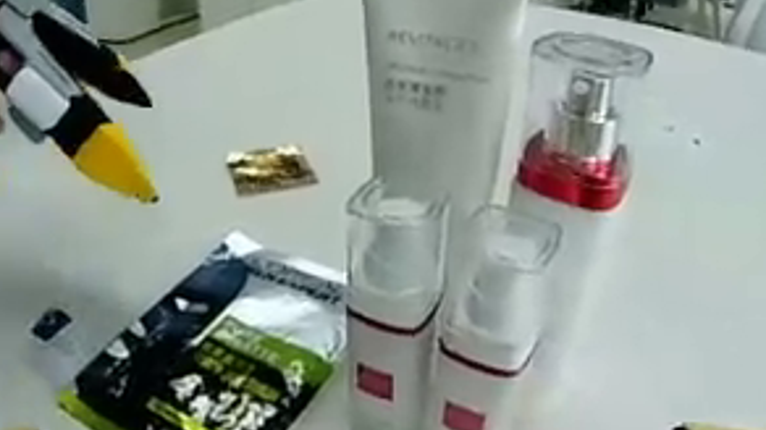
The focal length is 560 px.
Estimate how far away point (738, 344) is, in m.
0.261
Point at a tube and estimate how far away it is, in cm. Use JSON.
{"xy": [442, 22], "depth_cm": 18.1}
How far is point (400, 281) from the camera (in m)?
0.171
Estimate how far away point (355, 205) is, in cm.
17.3
